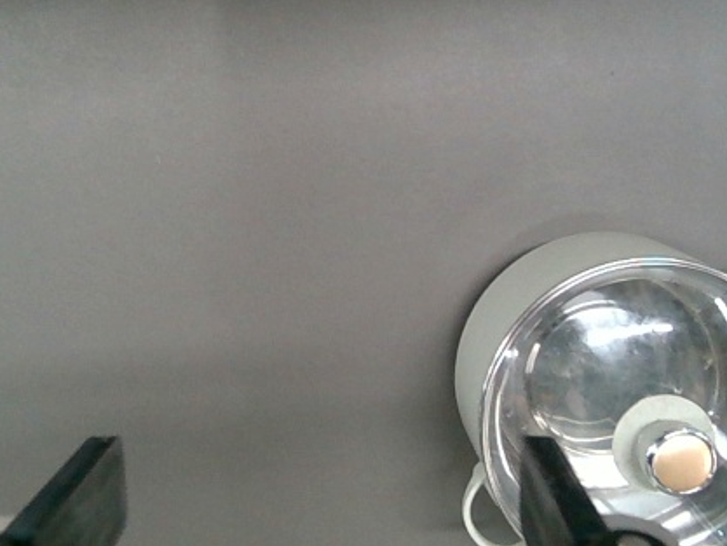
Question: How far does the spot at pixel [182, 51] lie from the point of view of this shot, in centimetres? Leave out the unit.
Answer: 57.3

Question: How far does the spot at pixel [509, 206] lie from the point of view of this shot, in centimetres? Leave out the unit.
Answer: 60.0

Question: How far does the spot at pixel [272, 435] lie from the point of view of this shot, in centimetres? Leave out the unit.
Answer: 63.9

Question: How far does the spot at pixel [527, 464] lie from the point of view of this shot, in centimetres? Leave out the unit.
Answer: 14.3

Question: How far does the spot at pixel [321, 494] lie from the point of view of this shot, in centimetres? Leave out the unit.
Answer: 65.0

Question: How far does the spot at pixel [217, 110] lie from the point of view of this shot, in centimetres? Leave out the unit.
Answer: 58.2

